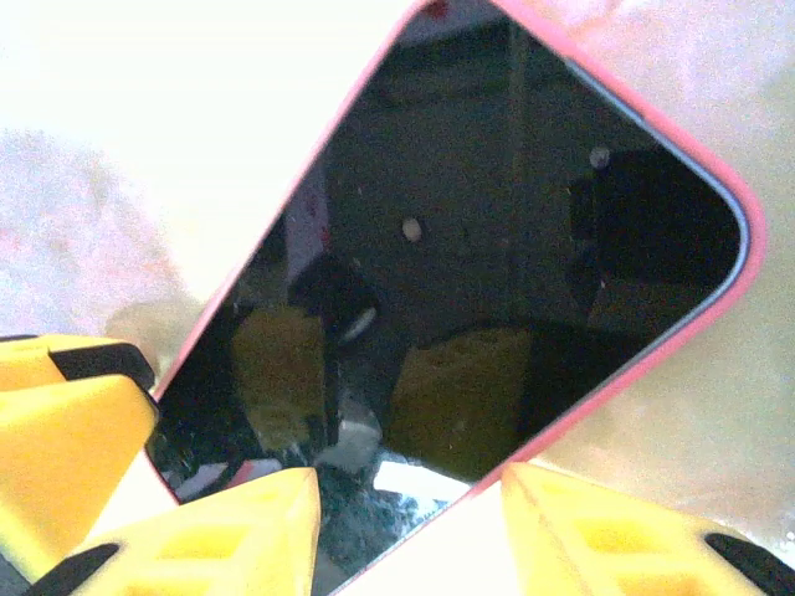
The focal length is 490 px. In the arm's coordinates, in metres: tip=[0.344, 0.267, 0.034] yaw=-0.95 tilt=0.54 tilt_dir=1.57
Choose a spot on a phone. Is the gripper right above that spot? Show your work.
Phone: at (503, 236)
Going straight down, the gripper lands at: (443, 451)
Offset right in the picture ≈ 0.014 m
Offset up in the picture ≈ 0.047 m
Picture right, in the arm's axes = (cos(yaw), sin(yaw)) = (cos(-0.95), sin(-0.95)) = (0.582, -0.813)
Picture up, in the arm's axes = (-sin(yaw), cos(yaw)) = (0.813, 0.582)
Move = offset right * picture right + offset up * picture up = 0.014 * (0.582, -0.813) + 0.047 * (0.813, 0.582) = (0.046, 0.016) m
New position = tip + move = (0.344, 0.267) + (0.046, 0.016) = (0.390, 0.283) m
Length of the move = sqrt(0.046^2 + 0.016^2) = 0.049 m
Lined up (within 0.02 m)? 0.049 >= 0.02, so no
